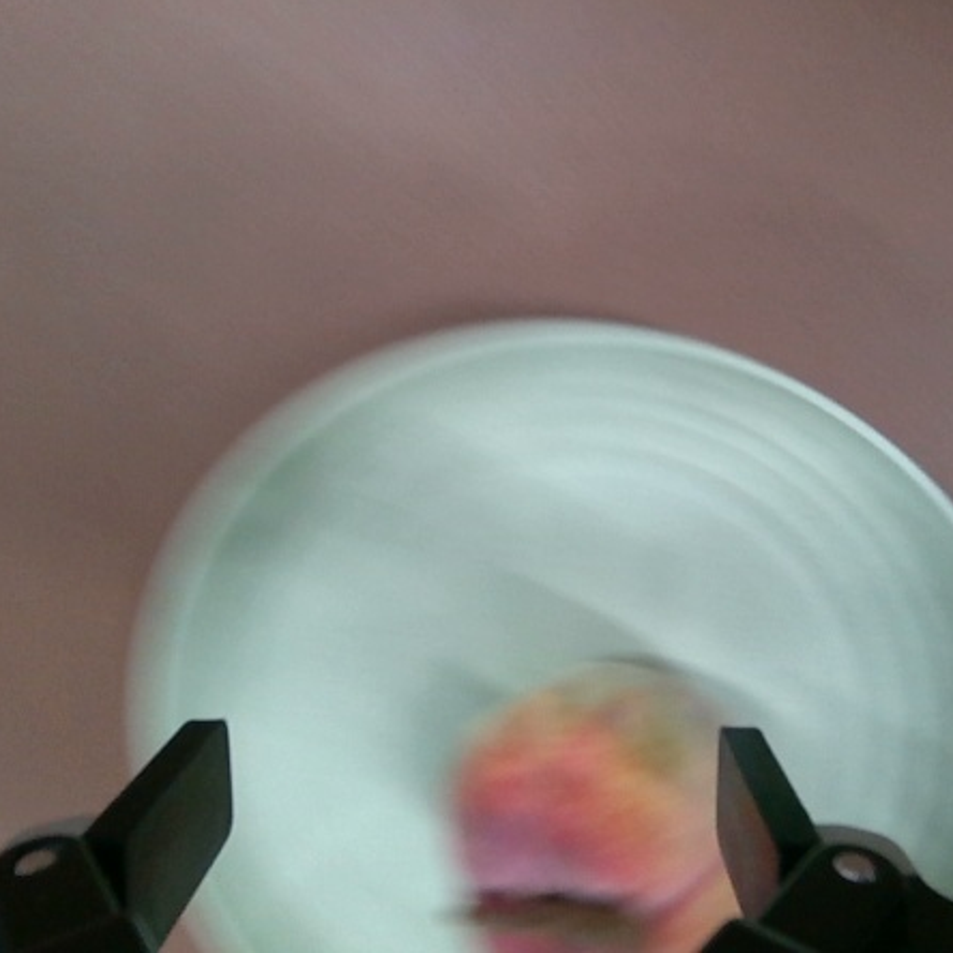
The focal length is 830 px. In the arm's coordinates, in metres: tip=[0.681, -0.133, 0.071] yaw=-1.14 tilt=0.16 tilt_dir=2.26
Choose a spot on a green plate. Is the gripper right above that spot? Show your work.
Green plate: at (494, 507)
Going straight down, the gripper lands at: (527, 628)
Gap right in the picture ~ -0.008 m
Gap up in the picture ~ 0.033 m
Picture right, in the arm's axes = (cos(yaw), sin(yaw)) = (cos(-1.14), sin(-1.14)) = (0.418, -0.909)
Picture up, in the arm's axes = (-sin(yaw), cos(yaw)) = (0.909, 0.418)
Move = gap right * picture right + gap up * picture up = -0.008 * (0.418, -0.909) + 0.033 * (0.909, 0.418) = (0.027, 0.021) m
New position = tip + move = (0.681, -0.133) + (0.027, 0.021) = (0.708, -0.112) m
Distance to move = sqrt(0.027**2 + 0.021**2) = 0.034 m
Lined up (within 0.02 m)? 0.034 >= 0.02, so no
